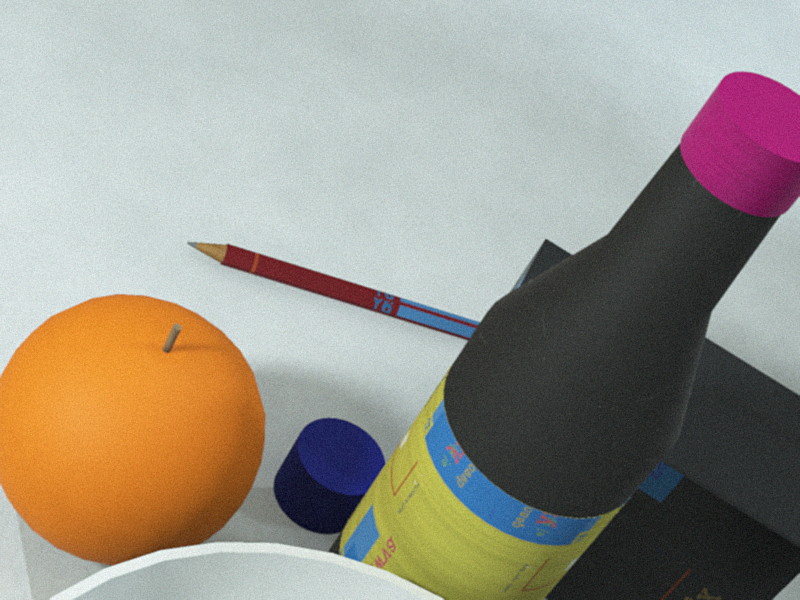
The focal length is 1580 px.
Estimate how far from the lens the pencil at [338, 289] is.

0.599 meters

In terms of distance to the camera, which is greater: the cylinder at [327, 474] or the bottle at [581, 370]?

The cylinder

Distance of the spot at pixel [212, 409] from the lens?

0.448 meters

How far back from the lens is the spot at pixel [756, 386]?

0.537 meters

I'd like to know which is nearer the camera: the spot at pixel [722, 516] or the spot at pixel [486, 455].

The spot at pixel [486, 455]

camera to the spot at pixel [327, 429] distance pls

0.526 meters

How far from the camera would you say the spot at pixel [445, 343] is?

0.614 meters

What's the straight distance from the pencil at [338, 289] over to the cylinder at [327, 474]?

0.105 meters

